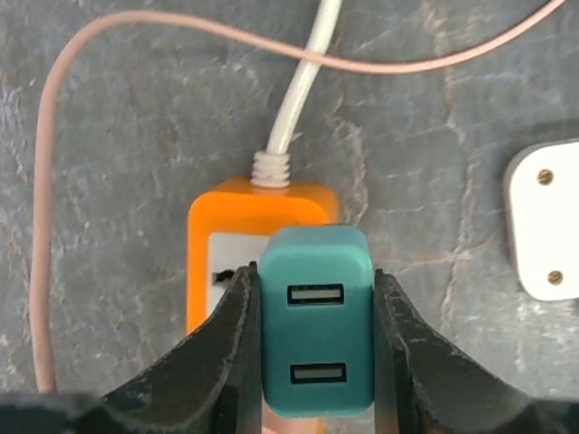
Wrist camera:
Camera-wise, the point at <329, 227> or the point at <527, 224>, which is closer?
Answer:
The point at <329, 227>
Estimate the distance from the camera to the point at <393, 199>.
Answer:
225mm
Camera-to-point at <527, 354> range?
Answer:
227mm
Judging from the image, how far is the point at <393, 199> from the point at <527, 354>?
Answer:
80mm
